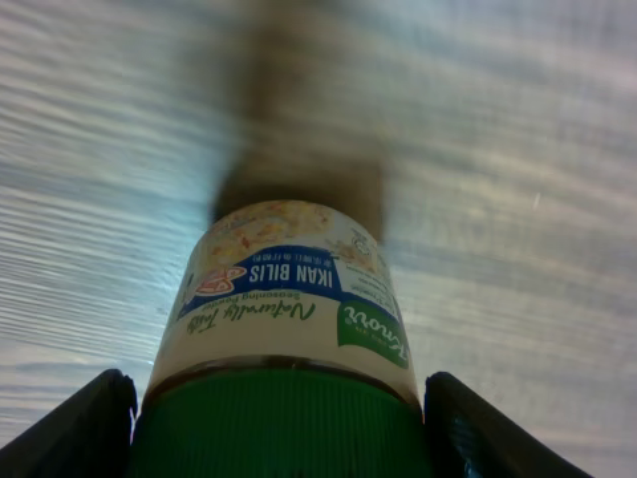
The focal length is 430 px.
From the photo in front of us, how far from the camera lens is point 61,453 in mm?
61

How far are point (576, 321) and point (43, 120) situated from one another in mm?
207

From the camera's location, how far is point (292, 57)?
0.389 ft

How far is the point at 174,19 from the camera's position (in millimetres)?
112

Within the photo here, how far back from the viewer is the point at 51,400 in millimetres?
206

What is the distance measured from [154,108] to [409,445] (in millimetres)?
111

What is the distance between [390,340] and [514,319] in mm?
106

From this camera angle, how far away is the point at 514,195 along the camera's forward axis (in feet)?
0.476

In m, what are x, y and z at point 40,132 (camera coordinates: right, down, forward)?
(-0.087, -0.034, 0.128)

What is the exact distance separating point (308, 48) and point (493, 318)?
125 mm

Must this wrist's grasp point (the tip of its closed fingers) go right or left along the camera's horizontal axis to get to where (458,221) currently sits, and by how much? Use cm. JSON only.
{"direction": "right", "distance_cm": 5.4}

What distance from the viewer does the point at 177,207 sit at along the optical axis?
5.69 inches

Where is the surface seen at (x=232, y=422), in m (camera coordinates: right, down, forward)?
(-0.014, 0.029, 0.068)

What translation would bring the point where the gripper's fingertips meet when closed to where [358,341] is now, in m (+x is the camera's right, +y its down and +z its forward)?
(0.015, -0.014, -0.010)

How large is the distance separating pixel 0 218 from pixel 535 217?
18.7 centimetres

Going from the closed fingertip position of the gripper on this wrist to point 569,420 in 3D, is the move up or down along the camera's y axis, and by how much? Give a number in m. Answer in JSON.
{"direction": "down", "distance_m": 0.054}

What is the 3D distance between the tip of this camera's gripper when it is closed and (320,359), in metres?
0.023

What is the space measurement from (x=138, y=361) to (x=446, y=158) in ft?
0.509

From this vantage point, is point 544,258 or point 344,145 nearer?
point 344,145

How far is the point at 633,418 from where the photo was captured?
21.6 centimetres

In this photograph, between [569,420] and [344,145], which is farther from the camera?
[569,420]

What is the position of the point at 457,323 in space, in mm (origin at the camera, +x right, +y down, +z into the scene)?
(56, 34, 178)

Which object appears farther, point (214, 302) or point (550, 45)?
point (550, 45)

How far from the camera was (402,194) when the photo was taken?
0.144m

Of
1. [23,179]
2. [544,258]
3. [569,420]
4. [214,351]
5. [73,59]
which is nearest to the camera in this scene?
[214,351]

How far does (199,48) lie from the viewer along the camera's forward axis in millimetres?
116

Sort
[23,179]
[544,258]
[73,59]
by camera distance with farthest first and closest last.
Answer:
[544,258] → [23,179] → [73,59]
